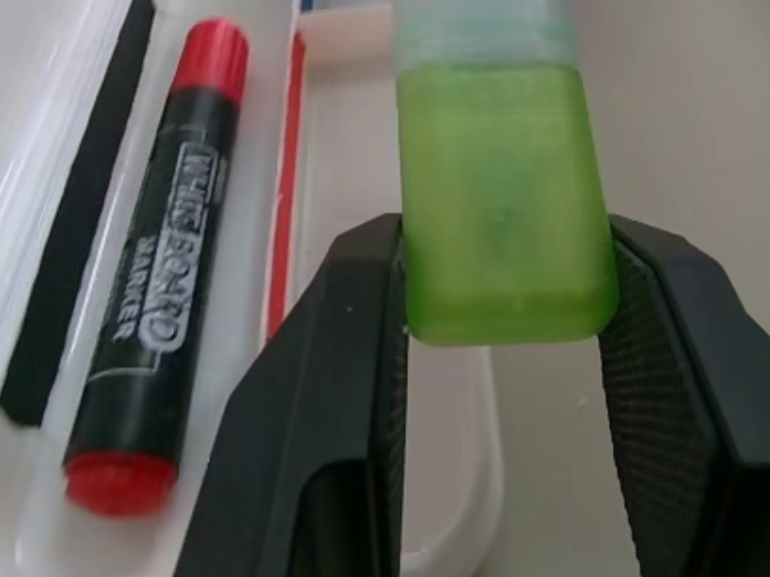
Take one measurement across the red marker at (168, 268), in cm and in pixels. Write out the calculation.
Physical size ≈ 2.0 cm
Edge pixels: (121, 255), (208, 280)
Apparent size = √((208 − 121)² + (280 − 255)²) = 91 px
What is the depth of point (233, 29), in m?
0.214
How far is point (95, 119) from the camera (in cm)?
19.4
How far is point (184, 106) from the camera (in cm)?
19.1
